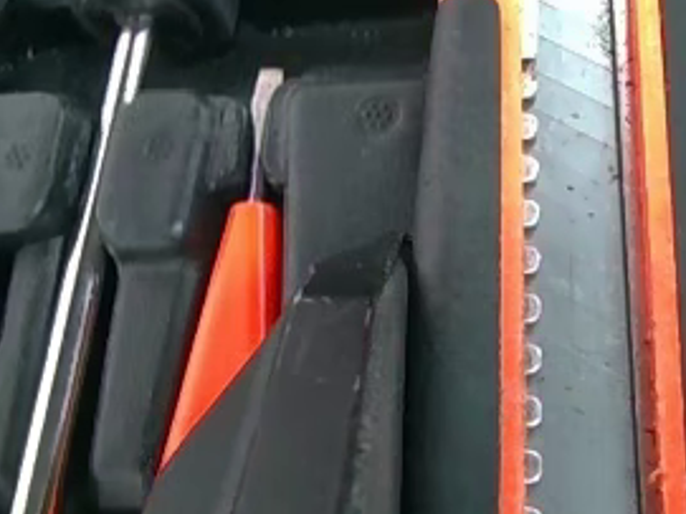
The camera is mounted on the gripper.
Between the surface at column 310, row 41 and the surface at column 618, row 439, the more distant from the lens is the surface at column 310, row 41.
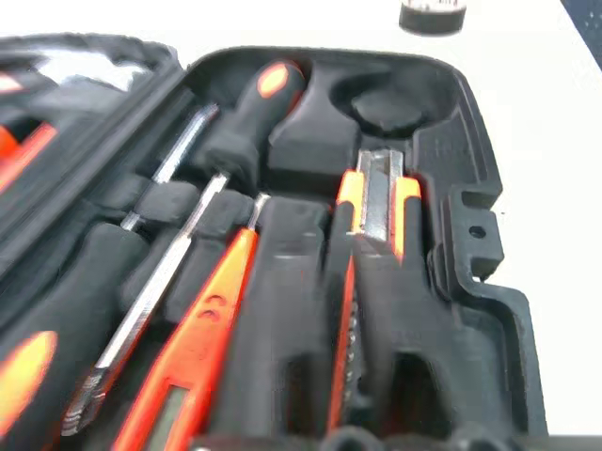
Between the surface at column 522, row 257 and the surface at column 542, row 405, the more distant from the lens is the surface at column 522, row 257.
